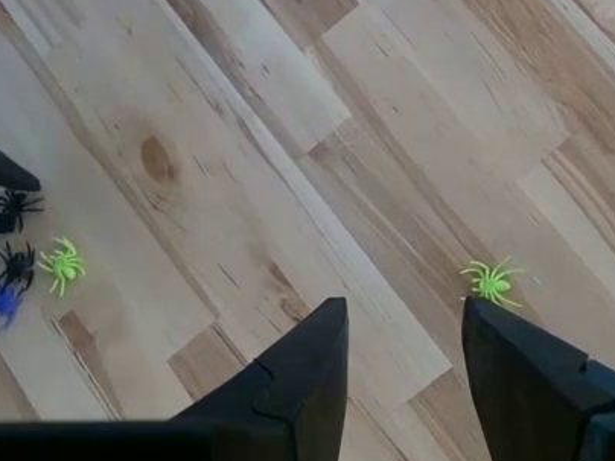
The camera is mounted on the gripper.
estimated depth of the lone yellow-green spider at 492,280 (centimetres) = 25.6
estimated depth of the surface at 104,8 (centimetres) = 33.4
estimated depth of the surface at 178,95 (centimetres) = 31.5
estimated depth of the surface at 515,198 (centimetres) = 25.6
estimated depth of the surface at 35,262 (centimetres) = 33.1
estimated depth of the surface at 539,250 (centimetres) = 25.1
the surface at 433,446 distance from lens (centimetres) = 25.8
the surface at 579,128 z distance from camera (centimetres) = 25.0
